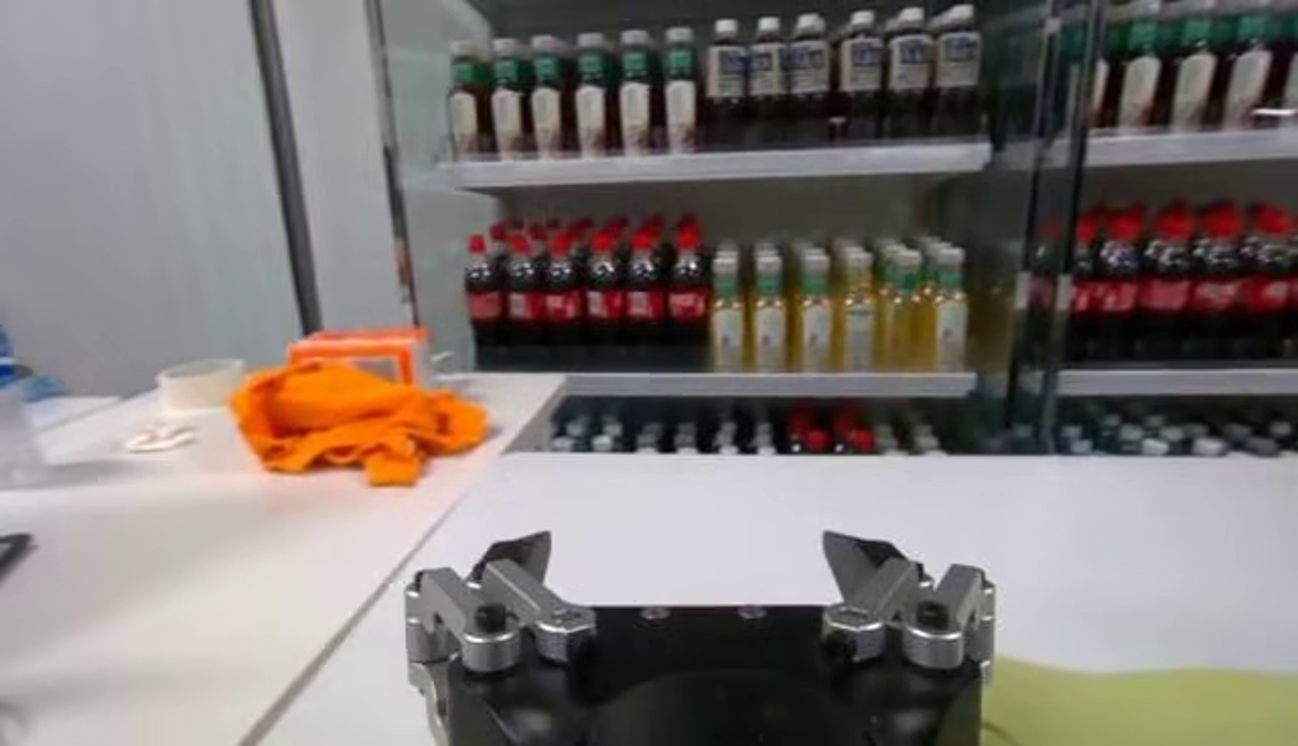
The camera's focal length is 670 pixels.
Question: Where along the depth axis is the cloth located at column 321, row 416, counting from the camera? Round it.
Answer: I'd say 26 inches.

Question: How long is it, the cloth located at column 321, row 416? Round it.
Answer: It measures roughly 9 inches.

